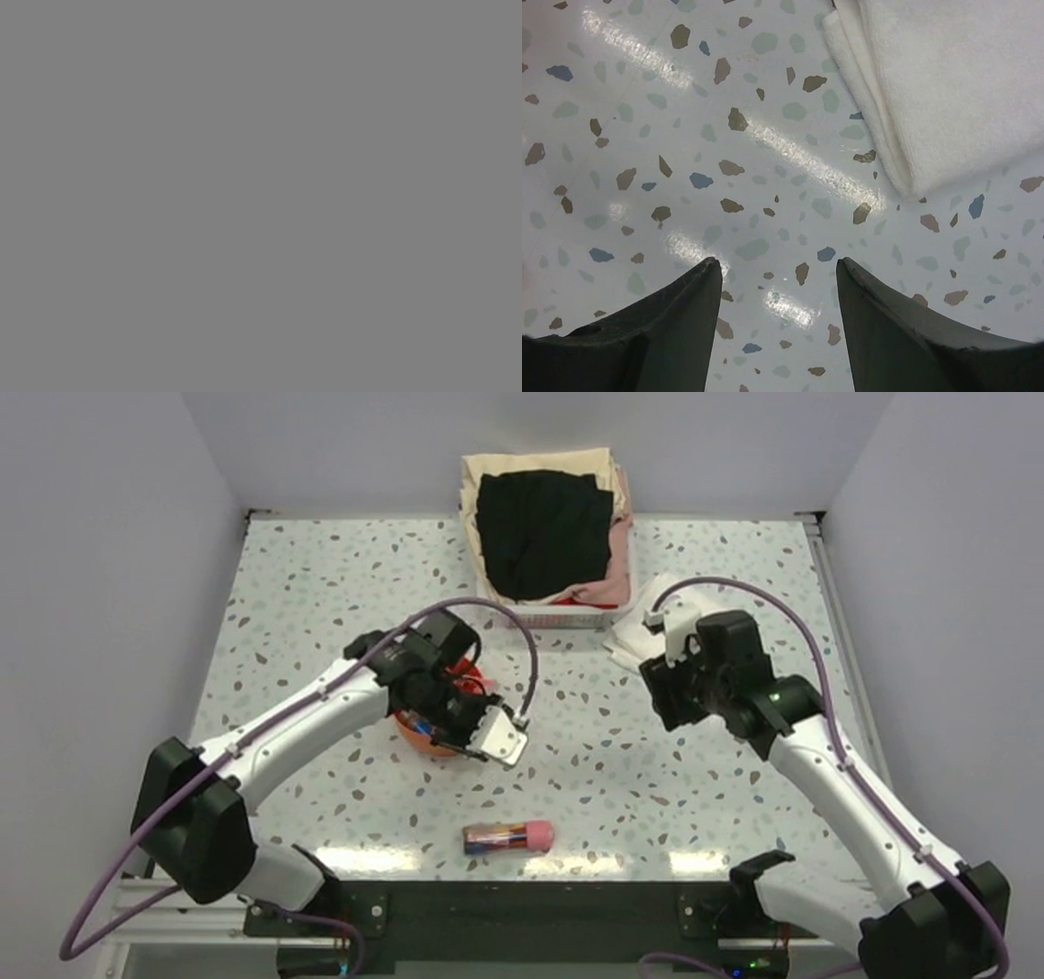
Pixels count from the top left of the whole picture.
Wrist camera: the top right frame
<question>How far are the pincers' tips from the folded white cloth @ 954,81?</question>
<answer>approx. 8.3 inches</answer>
